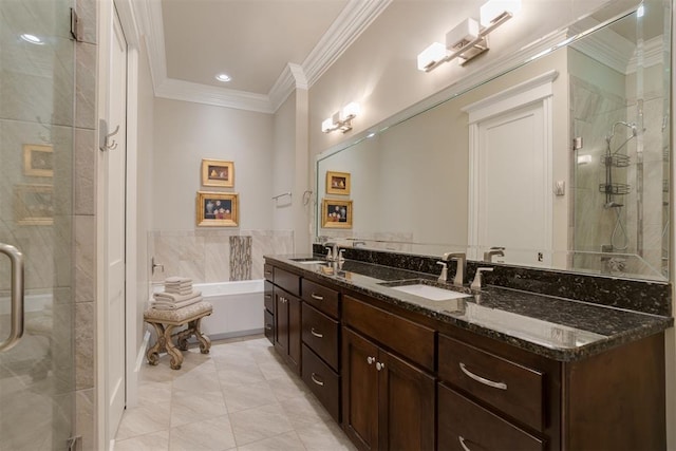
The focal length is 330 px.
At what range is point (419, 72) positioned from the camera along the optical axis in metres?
2.03

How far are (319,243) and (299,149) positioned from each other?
1.03 meters

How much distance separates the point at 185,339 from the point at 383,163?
2404 mm

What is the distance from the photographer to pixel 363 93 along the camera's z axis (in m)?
2.63

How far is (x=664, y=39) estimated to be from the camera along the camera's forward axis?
103cm

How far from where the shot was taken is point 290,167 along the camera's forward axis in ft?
12.2

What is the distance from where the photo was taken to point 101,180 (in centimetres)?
134

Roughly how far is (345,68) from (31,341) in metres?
2.70

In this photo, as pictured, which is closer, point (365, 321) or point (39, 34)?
point (39, 34)

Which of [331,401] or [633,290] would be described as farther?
[331,401]

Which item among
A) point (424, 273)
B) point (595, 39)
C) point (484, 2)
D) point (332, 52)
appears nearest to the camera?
point (595, 39)

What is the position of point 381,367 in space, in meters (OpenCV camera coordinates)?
(0.19, 0.60, 1.43)

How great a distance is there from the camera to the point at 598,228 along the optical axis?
3.91 ft

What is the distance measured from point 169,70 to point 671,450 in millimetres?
4414

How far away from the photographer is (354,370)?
1.65 meters

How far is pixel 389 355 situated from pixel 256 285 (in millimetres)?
2809

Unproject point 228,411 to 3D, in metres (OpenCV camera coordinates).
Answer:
(-0.69, 1.18, 2.12)

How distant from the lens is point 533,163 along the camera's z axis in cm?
141

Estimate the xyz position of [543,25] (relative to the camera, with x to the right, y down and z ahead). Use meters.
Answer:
(0.83, -0.81, 1.36)

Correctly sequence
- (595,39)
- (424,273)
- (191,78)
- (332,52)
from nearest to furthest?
(595,39) → (424,273) → (332,52) → (191,78)

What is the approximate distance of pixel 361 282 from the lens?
66.4 inches

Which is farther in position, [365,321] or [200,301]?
[200,301]

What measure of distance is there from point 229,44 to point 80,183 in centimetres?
230
